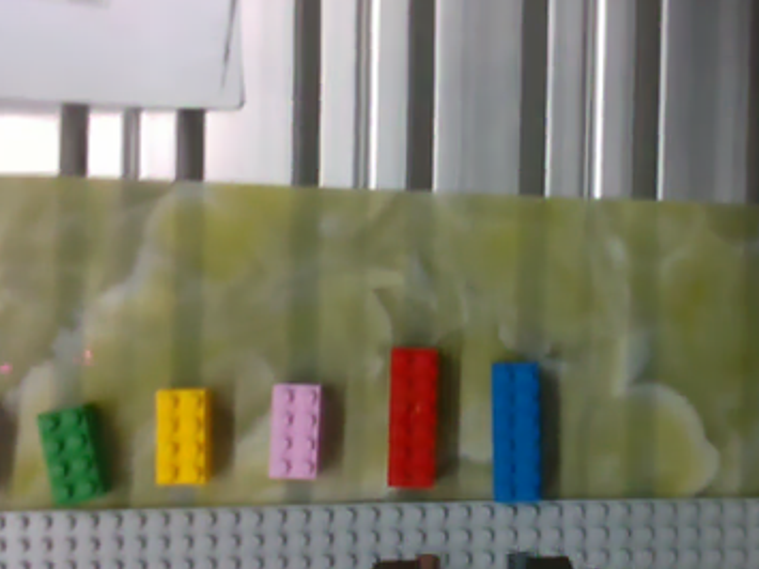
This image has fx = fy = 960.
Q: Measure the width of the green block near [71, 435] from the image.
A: 1.8 cm
